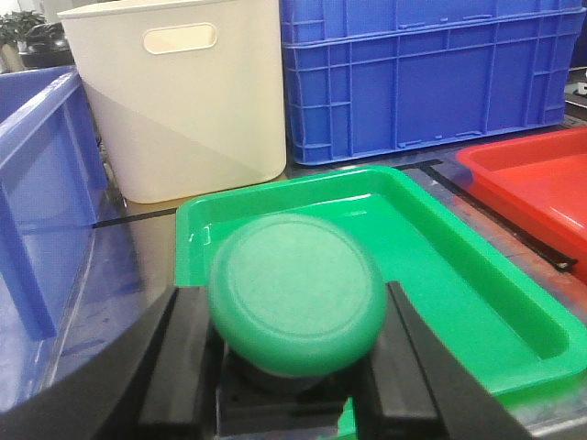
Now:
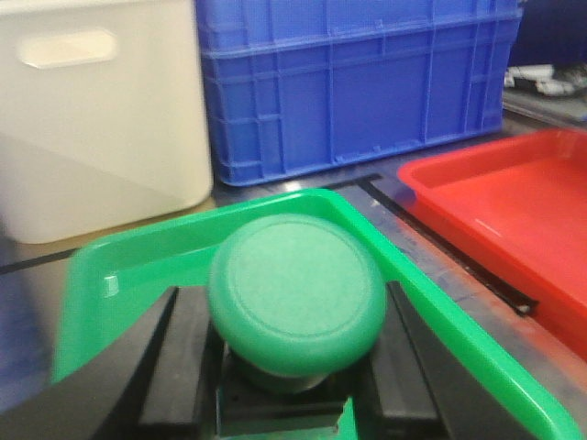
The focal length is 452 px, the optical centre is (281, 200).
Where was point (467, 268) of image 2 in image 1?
[515, 234]
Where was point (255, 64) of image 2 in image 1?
[330, 55]
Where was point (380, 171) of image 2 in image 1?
[440, 157]
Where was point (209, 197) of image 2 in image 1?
[284, 172]
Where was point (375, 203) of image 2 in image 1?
[434, 182]
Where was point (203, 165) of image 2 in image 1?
[279, 143]
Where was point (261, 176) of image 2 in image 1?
[330, 157]
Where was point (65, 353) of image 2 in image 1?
[175, 271]
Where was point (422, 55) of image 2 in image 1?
[485, 48]
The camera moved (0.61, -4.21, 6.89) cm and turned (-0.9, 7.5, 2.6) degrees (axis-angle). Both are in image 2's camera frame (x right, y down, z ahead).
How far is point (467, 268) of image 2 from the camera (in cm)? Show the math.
In image 1: (515, 234)
Lens distortion: small
Without the rotation = (515, 234) rotated by (0.9, -7.5, -2.6) degrees = (445, 216)
Parallax in y = 216 − 268 = -52 px
Pixels from centre = 216 − 200 = 16 px
Depth = (focal length × move down − pixels from centre × move ahead) / parallax = (452 × (-4.21) − 16 × 6.89) / (-52) = (-1902.92 − 110.24) / (-52) = -2013.16 / (-52) = 38.7 cm
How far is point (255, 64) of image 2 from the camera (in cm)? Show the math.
In image 1: (330, 55)
Lens distortion: small
Without the rotation = (330, 55) rotated by (0.9, -7.5, -2.6) degrees = (264, 47)
Parallax in y = 47 − 64 = -17 px
Pixels from centre = 47 − 200 = -153 px
Depth = (focal length × move down − pixels from centre × move ahead) / parallax = (452 × (-4.21) − (-153) × 6.89) / (-17) = (-1902.92 − (-1054.17)) / (-17) = -848.75 / (-17) = 49.9 cm
